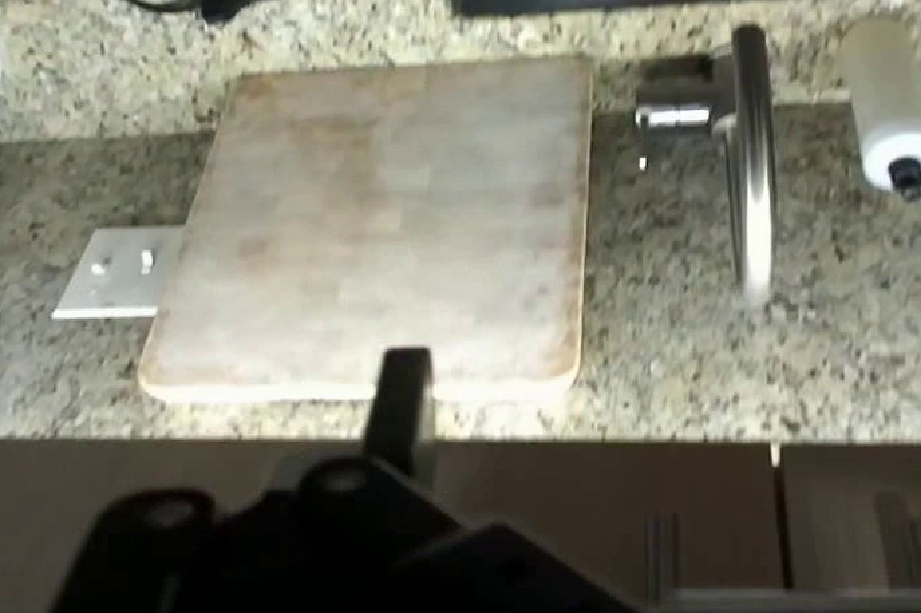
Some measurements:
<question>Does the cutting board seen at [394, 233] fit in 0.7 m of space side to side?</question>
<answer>yes</answer>
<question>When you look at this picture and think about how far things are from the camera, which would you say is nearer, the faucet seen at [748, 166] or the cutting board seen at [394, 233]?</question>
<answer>faucet</answer>
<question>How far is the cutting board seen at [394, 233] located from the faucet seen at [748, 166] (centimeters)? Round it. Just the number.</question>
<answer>36</answer>
